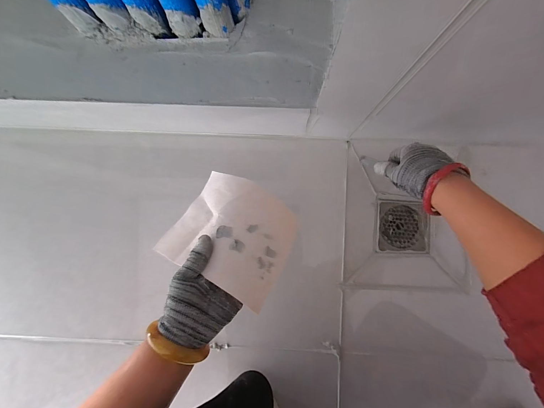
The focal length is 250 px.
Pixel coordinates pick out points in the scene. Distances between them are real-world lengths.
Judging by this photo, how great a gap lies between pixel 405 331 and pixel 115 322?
746 millimetres

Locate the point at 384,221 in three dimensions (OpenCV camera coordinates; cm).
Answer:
(21.3, 3.2, 46.5)

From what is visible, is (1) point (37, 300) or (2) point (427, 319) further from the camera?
(2) point (427, 319)

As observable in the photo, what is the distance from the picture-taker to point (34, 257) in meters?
0.461

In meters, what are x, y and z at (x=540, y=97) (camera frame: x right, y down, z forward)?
(0.492, -0.194, 0.449)

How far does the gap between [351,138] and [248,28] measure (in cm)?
24.6

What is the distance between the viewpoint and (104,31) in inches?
13.39

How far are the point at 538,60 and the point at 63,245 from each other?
3.039 feet

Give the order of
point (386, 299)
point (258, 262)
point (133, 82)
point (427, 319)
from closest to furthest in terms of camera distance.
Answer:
point (258, 262) < point (133, 82) < point (427, 319) < point (386, 299)

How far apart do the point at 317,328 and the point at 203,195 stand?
312 mm

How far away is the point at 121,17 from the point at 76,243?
15.15 inches

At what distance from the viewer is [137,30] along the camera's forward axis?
0.333m

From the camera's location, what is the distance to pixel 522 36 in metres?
0.446

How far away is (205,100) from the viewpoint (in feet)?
1.120

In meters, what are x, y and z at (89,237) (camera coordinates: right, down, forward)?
(-0.340, 0.062, 0.473)

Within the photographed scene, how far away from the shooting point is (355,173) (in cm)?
45.6

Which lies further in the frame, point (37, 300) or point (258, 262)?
point (37, 300)

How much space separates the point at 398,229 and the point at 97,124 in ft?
1.818

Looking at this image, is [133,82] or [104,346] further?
[104,346]

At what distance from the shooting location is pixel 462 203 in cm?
26.6

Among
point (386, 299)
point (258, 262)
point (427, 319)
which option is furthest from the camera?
point (386, 299)

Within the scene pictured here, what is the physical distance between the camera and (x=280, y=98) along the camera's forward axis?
33.8 cm

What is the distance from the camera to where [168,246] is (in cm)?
34.6
